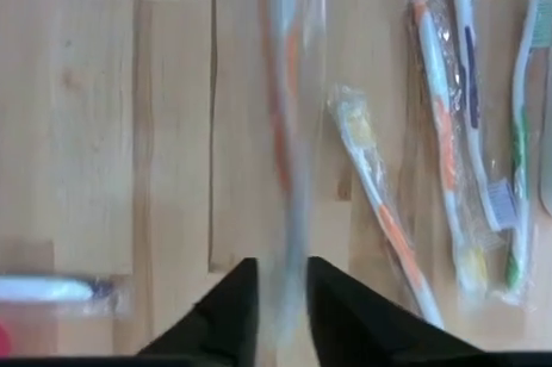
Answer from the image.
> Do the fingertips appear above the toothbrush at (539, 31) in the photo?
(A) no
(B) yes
A
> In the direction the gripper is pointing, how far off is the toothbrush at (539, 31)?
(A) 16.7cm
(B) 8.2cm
A
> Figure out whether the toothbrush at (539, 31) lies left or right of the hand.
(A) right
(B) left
A
